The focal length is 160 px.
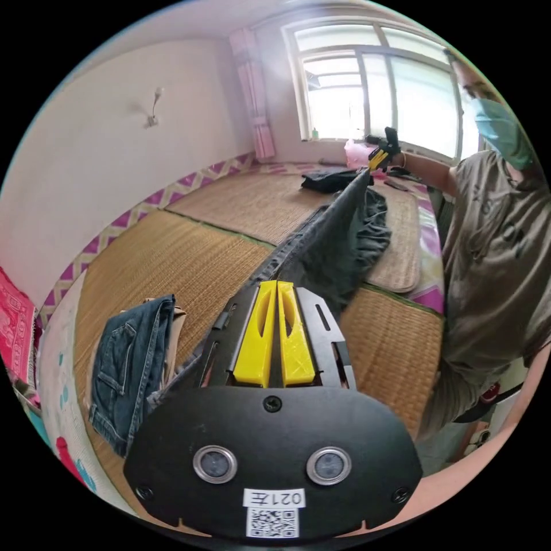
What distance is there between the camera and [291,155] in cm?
210.6

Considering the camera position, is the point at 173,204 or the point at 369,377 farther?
the point at 173,204

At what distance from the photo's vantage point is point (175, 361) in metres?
0.394

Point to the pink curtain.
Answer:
(252,97)

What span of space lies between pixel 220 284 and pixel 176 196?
6.683 ft

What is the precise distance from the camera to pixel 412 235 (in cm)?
65.3

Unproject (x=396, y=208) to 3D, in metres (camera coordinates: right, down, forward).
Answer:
(0.799, -0.491, 0.854)

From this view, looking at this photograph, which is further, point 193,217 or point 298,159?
point 298,159

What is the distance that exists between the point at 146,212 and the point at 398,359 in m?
2.573

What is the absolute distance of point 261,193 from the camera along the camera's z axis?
48.77 inches

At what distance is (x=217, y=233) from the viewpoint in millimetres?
839

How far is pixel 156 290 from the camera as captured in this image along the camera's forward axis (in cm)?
61.5

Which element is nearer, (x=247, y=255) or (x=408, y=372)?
(x=408, y=372)

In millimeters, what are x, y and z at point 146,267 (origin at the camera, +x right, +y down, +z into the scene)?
(-762, -80, 758)

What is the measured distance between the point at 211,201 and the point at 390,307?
1.572m

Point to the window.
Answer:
(367, 92)

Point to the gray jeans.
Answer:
[338, 241]

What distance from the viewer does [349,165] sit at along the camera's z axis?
1373mm

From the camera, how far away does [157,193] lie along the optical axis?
155.7 cm

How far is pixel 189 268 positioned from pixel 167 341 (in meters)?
0.368
